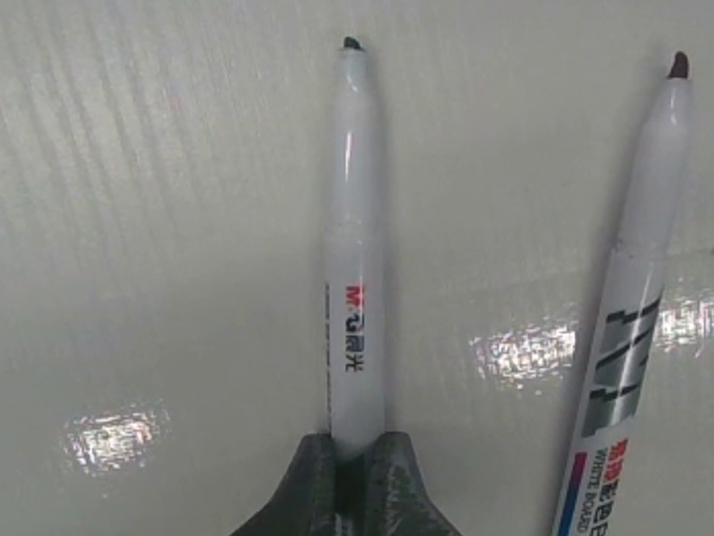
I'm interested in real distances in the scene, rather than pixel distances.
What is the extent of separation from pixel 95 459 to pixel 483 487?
0.242 ft

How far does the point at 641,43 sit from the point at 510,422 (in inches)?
2.75

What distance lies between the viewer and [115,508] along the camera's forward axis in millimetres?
152

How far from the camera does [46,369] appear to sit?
0.145m

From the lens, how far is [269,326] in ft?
0.467

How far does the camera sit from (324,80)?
13.2 cm

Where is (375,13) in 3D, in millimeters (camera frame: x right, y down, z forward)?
(3, -40, 129)

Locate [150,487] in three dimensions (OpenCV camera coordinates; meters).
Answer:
(-0.039, 0.042, 0.151)

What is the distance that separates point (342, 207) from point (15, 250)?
0.187 ft

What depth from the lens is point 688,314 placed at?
0.141 m

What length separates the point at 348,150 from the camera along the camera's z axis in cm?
13.1

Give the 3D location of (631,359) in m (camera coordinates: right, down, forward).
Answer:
(0.048, 0.016, 0.135)

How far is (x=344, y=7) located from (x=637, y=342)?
74mm

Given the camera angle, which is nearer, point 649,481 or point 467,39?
point 467,39

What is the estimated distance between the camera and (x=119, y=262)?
14.0cm

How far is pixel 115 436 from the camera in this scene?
149mm

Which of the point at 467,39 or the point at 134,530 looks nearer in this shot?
the point at 467,39

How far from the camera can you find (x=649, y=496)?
150 mm

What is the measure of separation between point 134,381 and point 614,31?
102 mm

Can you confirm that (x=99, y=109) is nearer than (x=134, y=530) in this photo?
Yes

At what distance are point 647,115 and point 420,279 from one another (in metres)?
0.047
